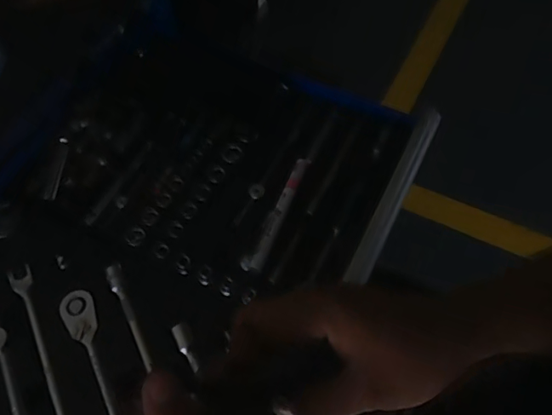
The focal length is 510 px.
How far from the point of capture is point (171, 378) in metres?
0.25

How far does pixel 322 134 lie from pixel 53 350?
1.205 ft

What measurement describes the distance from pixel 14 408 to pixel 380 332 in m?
0.35

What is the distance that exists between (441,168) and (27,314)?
100.1 centimetres

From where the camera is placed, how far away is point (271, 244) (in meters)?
0.51

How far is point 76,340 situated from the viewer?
1.587 ft

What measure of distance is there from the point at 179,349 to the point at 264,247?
0.13 meters

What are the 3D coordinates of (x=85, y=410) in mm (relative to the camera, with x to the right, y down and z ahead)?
(-167, 177, 445)

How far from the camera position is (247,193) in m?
0.57

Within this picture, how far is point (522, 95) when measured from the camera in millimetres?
1206

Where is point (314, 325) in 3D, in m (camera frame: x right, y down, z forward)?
(0.021, 0.063, 0.273)

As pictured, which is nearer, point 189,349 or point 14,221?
point 189,349

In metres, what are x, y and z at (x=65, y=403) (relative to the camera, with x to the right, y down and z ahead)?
(-0.186, 0.173, 0.451)

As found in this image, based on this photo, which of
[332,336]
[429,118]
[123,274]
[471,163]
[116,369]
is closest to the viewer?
[332,336]

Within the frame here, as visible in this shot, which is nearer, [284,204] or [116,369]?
[116,369]

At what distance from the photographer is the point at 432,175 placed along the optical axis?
4.174 feet

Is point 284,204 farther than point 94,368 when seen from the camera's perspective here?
Yes

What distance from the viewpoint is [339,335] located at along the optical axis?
0.27 m

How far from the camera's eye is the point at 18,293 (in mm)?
510

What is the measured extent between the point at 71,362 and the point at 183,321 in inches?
4.24

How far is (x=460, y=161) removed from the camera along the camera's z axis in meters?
1.31

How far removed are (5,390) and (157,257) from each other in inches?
7.01

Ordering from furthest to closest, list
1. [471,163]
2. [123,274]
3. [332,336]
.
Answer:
1. [471,163]
2. [123,274]
3. [332,336]
